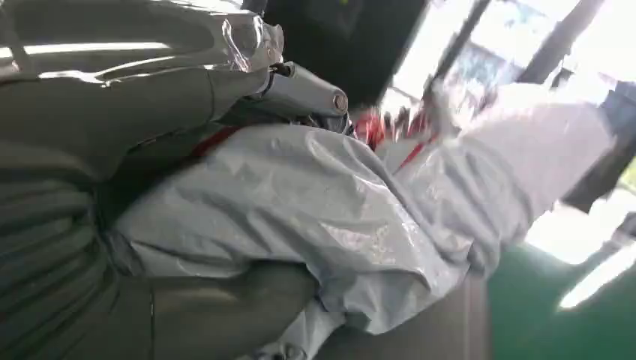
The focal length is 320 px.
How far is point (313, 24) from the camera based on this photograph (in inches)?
11.57

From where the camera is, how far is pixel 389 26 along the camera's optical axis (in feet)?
0.871

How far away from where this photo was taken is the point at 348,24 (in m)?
0.281

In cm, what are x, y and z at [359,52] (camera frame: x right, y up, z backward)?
(3.2, 11.6, -28.8)

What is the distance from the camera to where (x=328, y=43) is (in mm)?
297

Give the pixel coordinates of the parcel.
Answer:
[352, 217]

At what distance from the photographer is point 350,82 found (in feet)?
1.002

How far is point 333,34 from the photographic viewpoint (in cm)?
29.1

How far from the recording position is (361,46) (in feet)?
0.932

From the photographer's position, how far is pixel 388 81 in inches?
11.40
